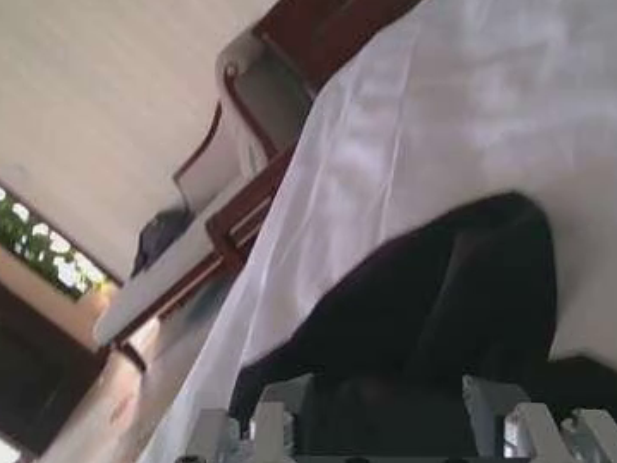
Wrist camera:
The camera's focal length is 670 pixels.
(1) I'm checking: point x=85, y=444 further than 2.2 m from the camera? (Y/N)
Solution: Y
(2) Depth to point x=24, y=267, please. Reply in plain English.
Solution: 5.16 m.
(3) So how much further back is point x=373, y=18 than point x=432, y=38, then? Reply in plain English.
Solution: by 1.90 m
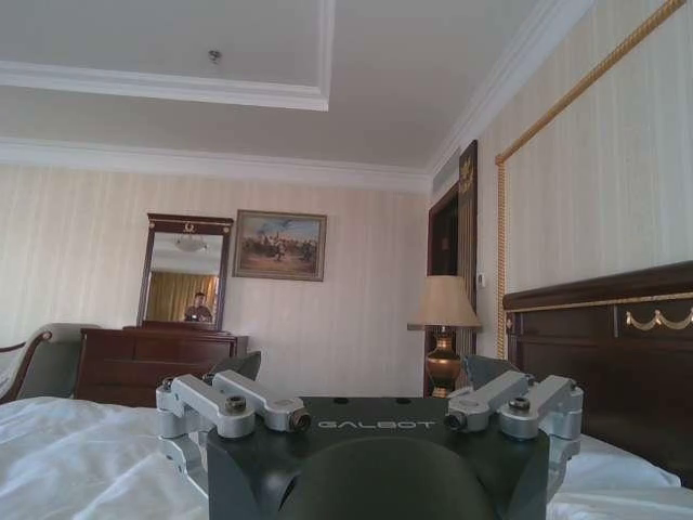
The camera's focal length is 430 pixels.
(4) I'm checking: point x=676, y=468 further than 2 m from the camera? (Y/N)
Solution: N
(5) Depth to point x=413, y=133, please. Reply in plain English.
Solution: 3.25 m.
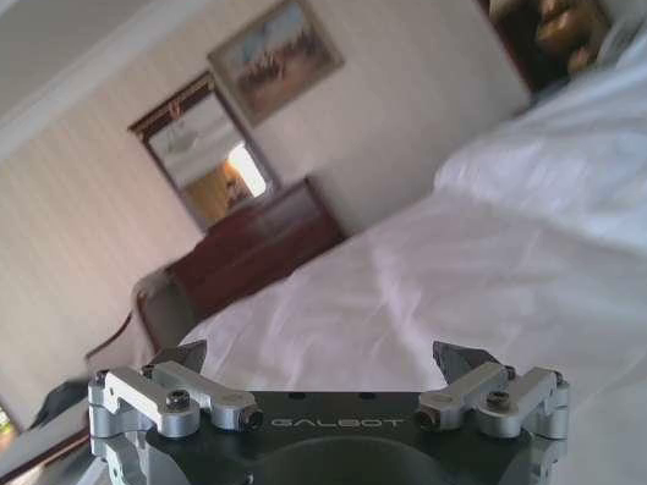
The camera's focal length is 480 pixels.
(6) I'm checking: point x=358, y=354 further than 0.3 m from the camera? (Y/N)
Solution: Y
(7) Depth to point x=16, y=98, please. Reply in plain English.
Solution: 3.27 m.
